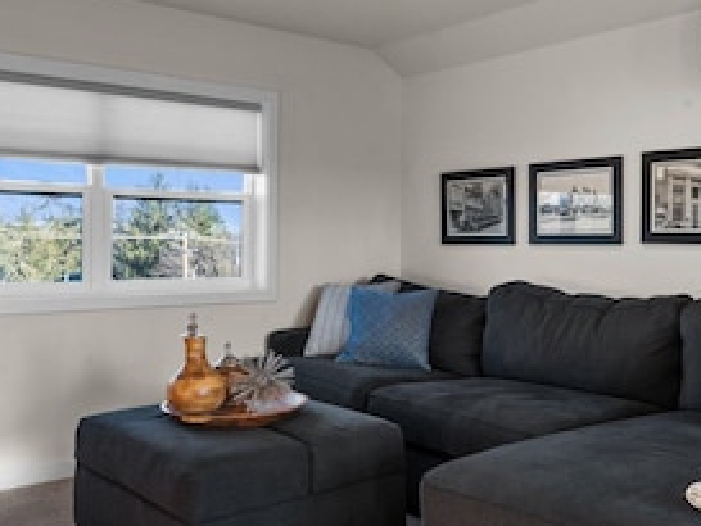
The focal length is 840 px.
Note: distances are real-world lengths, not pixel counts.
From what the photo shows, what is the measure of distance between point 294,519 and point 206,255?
2.24m

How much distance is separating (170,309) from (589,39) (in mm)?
2535

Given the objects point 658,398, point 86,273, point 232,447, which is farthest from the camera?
point 86,273

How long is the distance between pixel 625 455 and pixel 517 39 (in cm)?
273

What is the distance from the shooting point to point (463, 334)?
13.9ft

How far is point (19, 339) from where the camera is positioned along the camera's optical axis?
402 centimetres

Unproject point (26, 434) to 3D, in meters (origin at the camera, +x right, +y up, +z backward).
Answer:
(-1.47, -0.79, -4.04)

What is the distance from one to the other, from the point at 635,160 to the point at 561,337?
0.94 meters

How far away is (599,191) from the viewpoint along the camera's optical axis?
162 inches

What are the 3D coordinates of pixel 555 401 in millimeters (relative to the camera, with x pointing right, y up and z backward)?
(830, -557, -3347)

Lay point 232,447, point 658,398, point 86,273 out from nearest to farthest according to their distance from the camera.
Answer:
point 232,447
point 658,398
point 86,273

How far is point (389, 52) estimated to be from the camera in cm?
511

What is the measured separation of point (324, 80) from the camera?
5.00 m

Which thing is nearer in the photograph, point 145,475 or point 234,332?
point 145,475

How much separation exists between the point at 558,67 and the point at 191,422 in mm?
2651

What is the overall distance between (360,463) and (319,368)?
132 cm

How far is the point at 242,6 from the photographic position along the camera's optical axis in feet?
14.2

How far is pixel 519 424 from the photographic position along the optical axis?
10.1 feet

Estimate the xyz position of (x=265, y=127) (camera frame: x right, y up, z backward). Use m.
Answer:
(-0.46, 0.76, -4.76)

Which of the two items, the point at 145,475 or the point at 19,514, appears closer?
the point at 145,475

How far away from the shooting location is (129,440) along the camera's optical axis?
290cm

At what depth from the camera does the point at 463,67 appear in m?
4.91

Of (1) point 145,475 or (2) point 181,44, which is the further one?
(2) point 181,44
